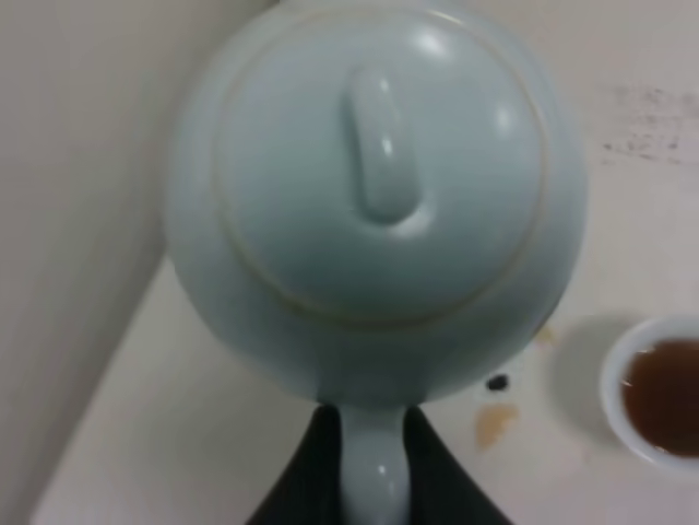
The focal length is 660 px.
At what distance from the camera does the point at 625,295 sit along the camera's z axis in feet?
0.942

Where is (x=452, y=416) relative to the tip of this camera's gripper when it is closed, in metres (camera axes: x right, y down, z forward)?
(0.039, 0.035, 0.166)

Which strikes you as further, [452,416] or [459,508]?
[452,416]

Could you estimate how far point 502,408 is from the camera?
0.284 metres

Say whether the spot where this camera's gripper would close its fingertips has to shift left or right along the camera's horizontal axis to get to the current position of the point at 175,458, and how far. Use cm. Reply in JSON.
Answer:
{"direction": "left", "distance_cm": 9.2}

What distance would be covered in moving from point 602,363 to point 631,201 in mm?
78

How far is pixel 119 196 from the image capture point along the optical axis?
38.8 cm

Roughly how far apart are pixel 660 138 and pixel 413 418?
0.836ft

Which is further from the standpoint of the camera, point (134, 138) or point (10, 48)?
point (134, 138)

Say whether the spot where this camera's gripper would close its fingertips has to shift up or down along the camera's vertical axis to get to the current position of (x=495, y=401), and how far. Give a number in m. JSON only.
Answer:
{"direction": "down", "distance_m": 0.028}

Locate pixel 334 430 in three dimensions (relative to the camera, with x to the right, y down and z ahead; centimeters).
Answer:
(-0.3, 2.6, 10.6)

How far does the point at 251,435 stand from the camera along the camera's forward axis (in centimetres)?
31.9

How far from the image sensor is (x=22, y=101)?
0.329m

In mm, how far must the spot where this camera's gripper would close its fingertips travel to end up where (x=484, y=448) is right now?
170

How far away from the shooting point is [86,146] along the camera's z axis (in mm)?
364

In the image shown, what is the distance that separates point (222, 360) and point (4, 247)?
0.122m

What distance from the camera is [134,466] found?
33.4cm

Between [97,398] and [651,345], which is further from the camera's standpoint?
[97,398]

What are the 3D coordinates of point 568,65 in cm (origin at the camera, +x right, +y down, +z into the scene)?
(11.0, -10.5, 34.6)

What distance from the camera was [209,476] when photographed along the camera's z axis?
318 millimetres

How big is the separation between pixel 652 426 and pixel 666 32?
19.9cm

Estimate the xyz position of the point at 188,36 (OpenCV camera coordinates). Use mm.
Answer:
(-103, -142, 412)

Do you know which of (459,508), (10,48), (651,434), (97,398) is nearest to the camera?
(459,508)

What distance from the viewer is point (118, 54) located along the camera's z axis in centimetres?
37.2

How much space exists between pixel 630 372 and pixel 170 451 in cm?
21.7

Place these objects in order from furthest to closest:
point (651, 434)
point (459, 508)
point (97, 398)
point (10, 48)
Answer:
point (97, 398), point (10, 48), point (651, 434), point (459, 508)

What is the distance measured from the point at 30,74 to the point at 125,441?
0.189m
